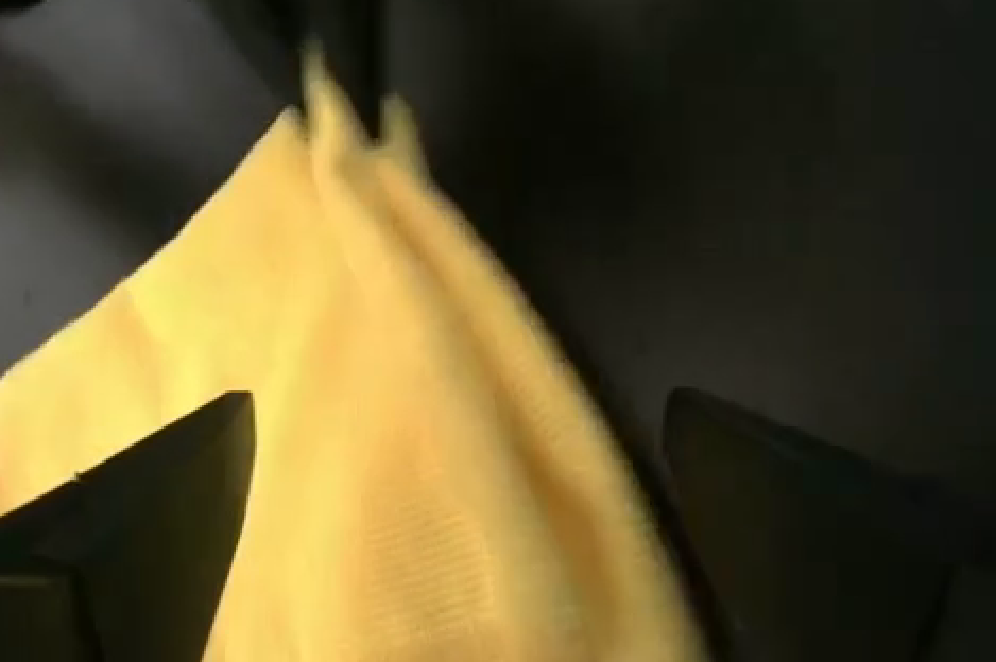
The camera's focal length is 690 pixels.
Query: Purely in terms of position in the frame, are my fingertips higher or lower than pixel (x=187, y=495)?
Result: higher
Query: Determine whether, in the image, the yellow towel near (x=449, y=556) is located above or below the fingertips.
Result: below
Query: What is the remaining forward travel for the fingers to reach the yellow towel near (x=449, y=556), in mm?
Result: 12 mm
